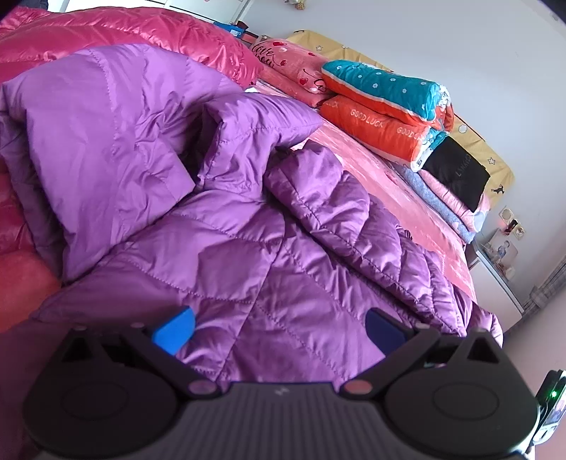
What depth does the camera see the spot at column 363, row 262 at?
Estimated at 22.0 cm.

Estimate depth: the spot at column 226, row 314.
It's about 13.8 cm away.

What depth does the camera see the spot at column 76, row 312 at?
Depth: 9.3 cm.

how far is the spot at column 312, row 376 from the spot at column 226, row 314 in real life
Just about 6.0 cm.

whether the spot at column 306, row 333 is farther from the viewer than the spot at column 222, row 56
no

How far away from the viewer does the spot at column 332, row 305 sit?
I'd estimate 18.7 cm.

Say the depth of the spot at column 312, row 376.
13.6 cm.

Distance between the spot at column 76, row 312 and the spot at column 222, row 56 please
Just about 24.5 cm.

